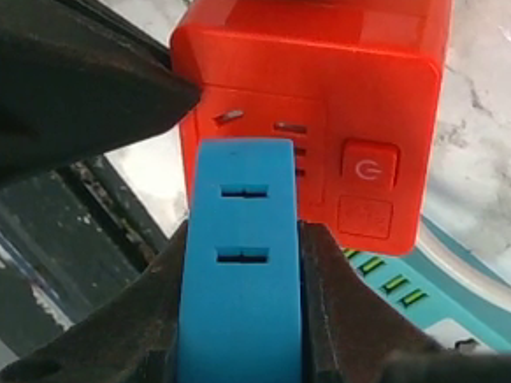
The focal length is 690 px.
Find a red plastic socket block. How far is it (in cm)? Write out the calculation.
Position in the image: (334, 69)
Edges: (174, 64), (437, 102)
Span in pixels = √((437 − 174)² + (102 − 64)²) = 266 px
Actual span ≈ 5.7 cm
Depth = focal length × actual span ÷ span in pixels = 690 × 5.7 ÷ 266 = 14.8 cm
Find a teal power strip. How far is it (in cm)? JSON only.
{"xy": [467, 324], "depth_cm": 26.5}
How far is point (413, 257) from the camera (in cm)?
25.9
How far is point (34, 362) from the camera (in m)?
0.074
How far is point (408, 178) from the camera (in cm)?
15.5
